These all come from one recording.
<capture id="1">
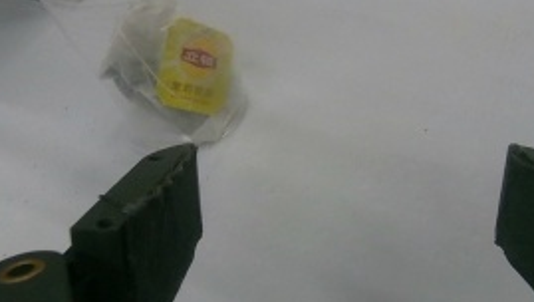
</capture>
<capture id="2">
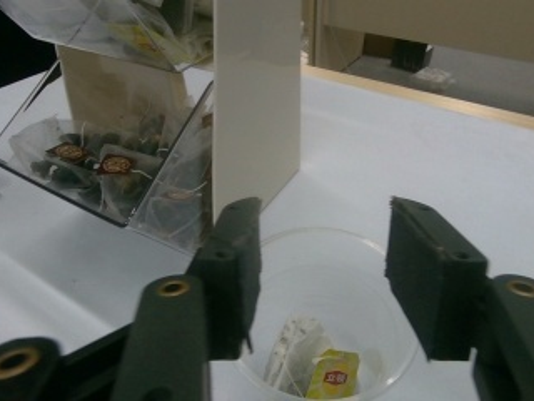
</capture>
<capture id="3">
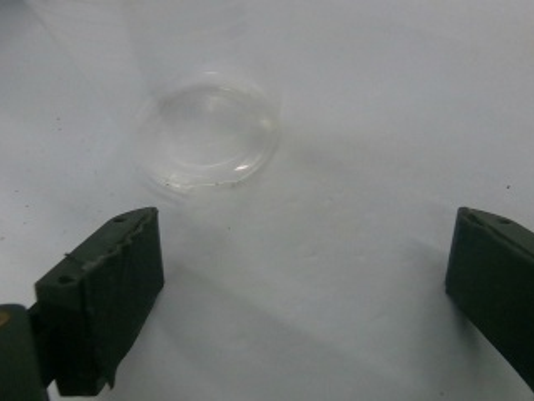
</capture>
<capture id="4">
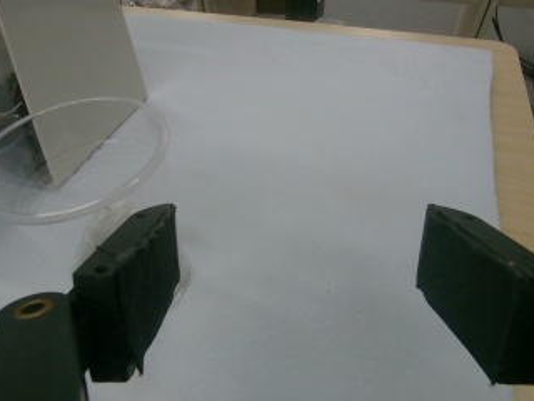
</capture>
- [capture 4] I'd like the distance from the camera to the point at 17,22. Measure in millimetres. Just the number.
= 201
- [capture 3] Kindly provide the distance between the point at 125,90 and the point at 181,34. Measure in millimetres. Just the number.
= 37
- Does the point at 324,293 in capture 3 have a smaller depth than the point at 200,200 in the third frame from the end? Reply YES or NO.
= YES
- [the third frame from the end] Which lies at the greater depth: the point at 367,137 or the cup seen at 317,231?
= point at 367,137
